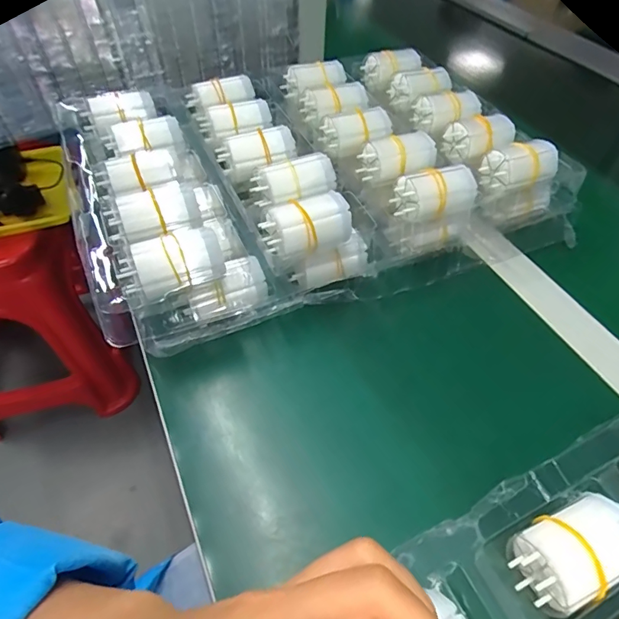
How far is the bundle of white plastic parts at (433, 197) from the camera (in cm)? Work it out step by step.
Endpoints: (391, 204), (476, 182)
True span ≈ 6.9 cm
Apparent span = sqrt((476 - 391)^2 + (204 - 182)^2) = 88 px
Focal length ≈ 440 px
Distance from the camera = focal length * true span / apparent span = 440 * 6.9 / 88 = 34.5 cm
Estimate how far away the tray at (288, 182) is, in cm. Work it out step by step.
Endpoints: (95, 291), (583, 169)
True span ≈ 45.2 cm
Apparent span = sqrt((583 - 95)^2 + (291 - 169)^2) = 503 px
Distance from the camera = focal length * true span / apparent span = 440 * 45.2 / 503 = 39.5 cm
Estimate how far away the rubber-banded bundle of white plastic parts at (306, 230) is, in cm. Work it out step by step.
Endpoints: (263, 240), (351, 213)
True span ≈ 6.5 cm
Apparent span = sqrt((351 - 263)^2 + (240 - 213)^2) = 92 px
Distance from the camera = focal length * true span / apparent span = 440 * 6.5 / 92 = 31.1 cm
